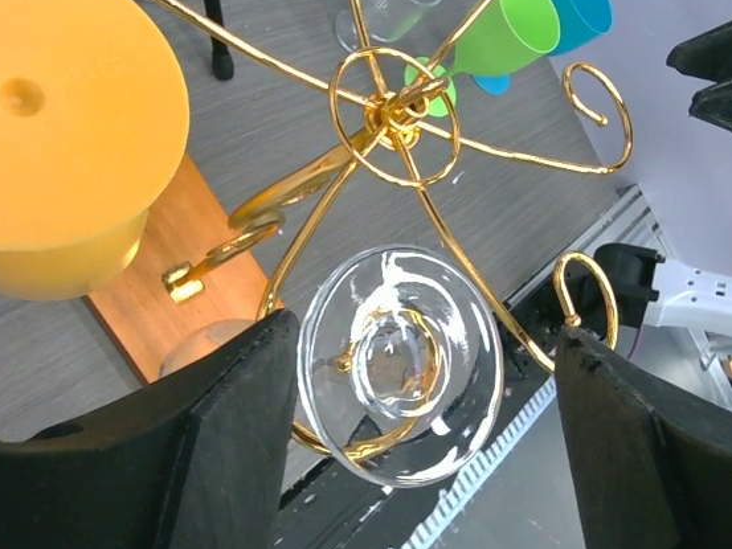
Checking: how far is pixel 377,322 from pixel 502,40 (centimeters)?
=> 45.7 cm
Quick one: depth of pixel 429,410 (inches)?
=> 6.1 in
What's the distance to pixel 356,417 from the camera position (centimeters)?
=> 14.6 cm
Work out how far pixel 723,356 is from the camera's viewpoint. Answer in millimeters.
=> 881 mm
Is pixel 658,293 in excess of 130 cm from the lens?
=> No
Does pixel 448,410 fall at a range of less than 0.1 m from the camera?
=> No
